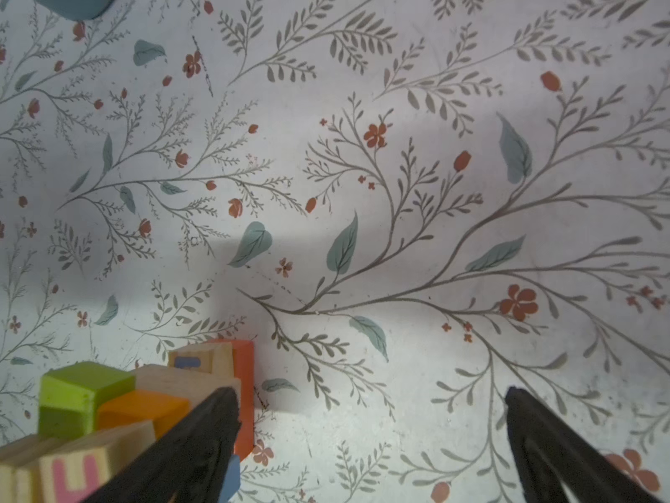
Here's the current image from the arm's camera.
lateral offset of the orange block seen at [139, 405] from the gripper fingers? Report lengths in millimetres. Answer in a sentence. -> The side offset from the fingertips to the orange block seen at [139, 405] works out to 84 millimetres left.
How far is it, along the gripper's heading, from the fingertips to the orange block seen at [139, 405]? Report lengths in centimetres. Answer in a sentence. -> The forward offset of the orange block seen at [139, 405] from the gripper's fingertips along the gripper's pointing direction is 0.6 centimetres.
